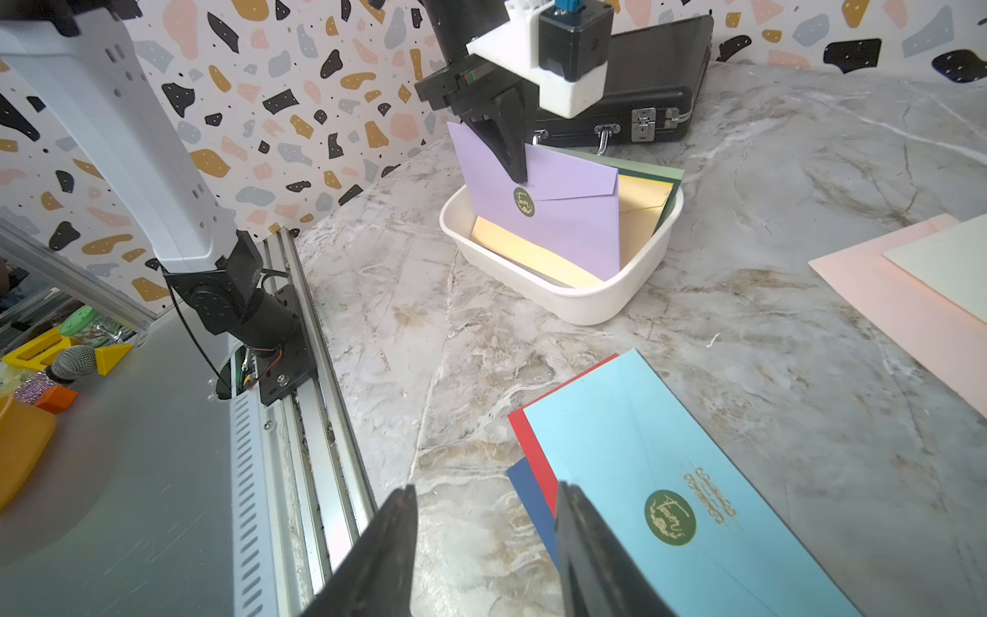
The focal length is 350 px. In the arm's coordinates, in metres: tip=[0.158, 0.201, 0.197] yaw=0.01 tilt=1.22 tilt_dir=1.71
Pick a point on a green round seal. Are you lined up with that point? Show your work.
Green round seal: pixel (670, 515)
Spot straight below the gripper: (577, 582)
Error right in the picture ≈ 0.066 m
Error up in the picture ≈ 0.032 m
Picture right, in the arm's axes = (cos(yaw), sin(yaw)) = (cos(0.01), sin(0.01)) = (1.000, 0.010)
Picture up, in the arm's axes = (-sin(yaw), cos(yaw)) = (-0.010, 1.000)
Move = error right × picture right + error up × picture up = 0.066 × (1.000, 0.010) + 0.032 × (-0.010, 1.000) = (0.066, 0.033) m
Goal = tip + move = (0.158, 0.201) + (0.066, 0.033) = (0.224, 0.234) m
Length of the move = √(0.066² + 0.033²) = 0.074 m
Lined up (within 0.02 m)? 0.074 ≥ 0.02, so no
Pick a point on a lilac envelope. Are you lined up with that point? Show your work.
Lilac envelope: pixel (573, 223)
Spot straight below the gripper: (577, 582)
Error right in the picture ≈ 0.046 m
Error up in the picture ≈ 0.235 m
Picture right, in the arm's axes = (cos(yaw), sin(yaw)) = (cos(0.01), sin(0.01)) = (1.000, 0.010)
Picture up, in the arm's axes = (-sin(yaw), cos(yaw)) = (-0.010, 1.000)
Move = error right × picture right + error up × picture up = 0.046 × (1.000, 0.010) + 0.235 × (-0.010, 1.000) = (0.044, 0.235) m
Goal = tip + move = (0.158, 0.201) + (0.044, 0.235) = (0.202, 0.436) m
Length of the move = √(0.044² + 0.235²) = 0.239 m
Lined up (within 0.02 m)? 0.239 ≥ 0.02, so no
